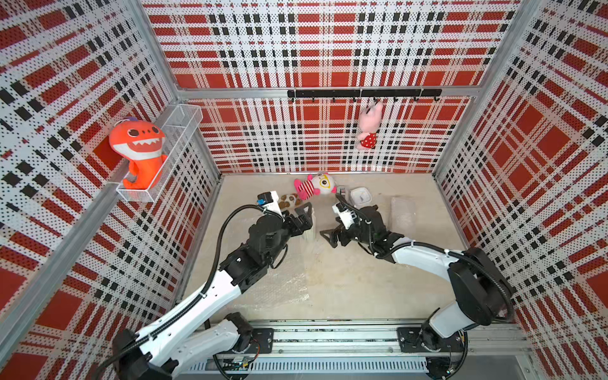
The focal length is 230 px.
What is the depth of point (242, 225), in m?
1.030
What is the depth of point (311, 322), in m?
0.815
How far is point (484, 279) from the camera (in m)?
0.487
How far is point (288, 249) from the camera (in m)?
0.643
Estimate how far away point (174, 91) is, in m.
0.891
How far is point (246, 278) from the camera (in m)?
0.496
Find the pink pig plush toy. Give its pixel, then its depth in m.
(370, 119), 0.926 m
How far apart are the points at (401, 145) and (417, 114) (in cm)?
17.9
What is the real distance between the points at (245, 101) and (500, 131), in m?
0.981
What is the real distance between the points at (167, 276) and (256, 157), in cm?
65.9
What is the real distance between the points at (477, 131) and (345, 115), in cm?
55.3
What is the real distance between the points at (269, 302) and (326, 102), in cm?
81.3
